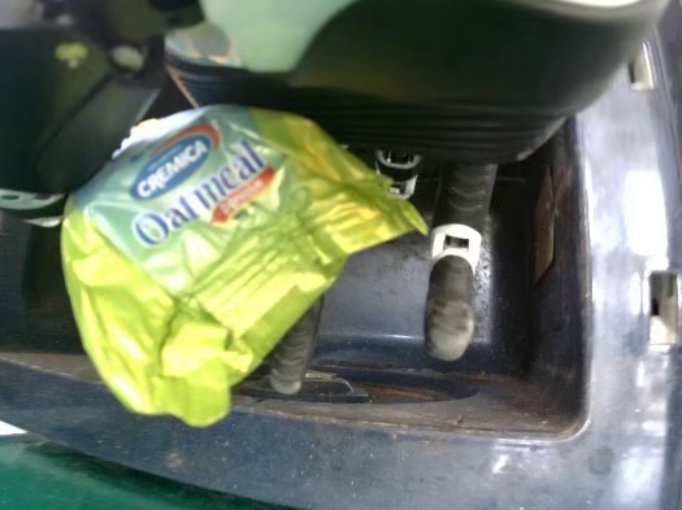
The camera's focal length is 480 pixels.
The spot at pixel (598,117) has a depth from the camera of 5.8 in.
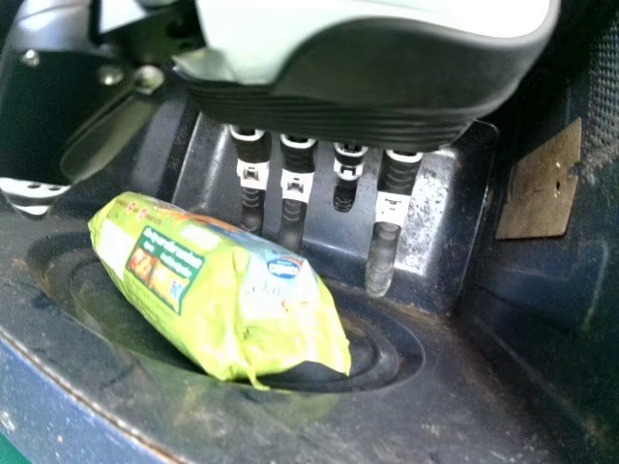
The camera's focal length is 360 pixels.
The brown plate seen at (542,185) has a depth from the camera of 7.7 in.
